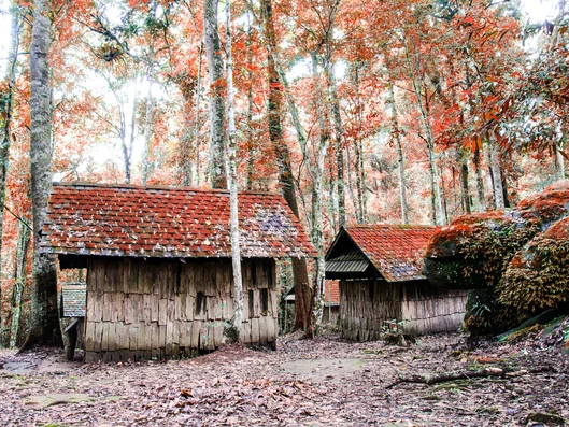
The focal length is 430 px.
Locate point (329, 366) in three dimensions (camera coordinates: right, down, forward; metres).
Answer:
(0.93, 3.14, 8.96)

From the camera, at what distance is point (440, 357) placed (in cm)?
768

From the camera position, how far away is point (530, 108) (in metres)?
5.37

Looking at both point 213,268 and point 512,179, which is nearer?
point 213,268

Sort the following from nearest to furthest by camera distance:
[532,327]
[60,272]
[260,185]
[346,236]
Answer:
[532,327], [346,236], [260,185], [60,272]

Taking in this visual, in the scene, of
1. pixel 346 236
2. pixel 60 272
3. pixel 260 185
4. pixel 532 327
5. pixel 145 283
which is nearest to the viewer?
pixel 532 327

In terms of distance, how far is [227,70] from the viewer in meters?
11.1

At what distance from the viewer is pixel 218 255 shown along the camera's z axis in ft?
37.3

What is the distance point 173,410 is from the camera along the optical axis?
211 inches

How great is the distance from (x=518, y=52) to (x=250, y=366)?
619 inches

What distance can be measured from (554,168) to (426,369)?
2633 cm

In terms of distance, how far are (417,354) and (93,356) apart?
7717mm

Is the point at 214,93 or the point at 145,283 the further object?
the point at 214,93

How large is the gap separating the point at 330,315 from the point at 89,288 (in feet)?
59.9

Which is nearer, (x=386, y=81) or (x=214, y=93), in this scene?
(x=214, y=93)

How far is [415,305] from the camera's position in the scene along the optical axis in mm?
16353

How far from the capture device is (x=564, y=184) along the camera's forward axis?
29.7 ft

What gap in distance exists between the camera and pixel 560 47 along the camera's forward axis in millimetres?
5544

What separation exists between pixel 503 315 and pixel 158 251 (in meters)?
7.83

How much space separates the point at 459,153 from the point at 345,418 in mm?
21304

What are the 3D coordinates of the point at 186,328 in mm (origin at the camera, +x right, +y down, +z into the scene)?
(-2618, 3077, 11596)

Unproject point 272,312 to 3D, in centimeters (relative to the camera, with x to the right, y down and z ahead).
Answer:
(-35, 288, 1263)

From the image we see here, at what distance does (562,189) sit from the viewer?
892 cm
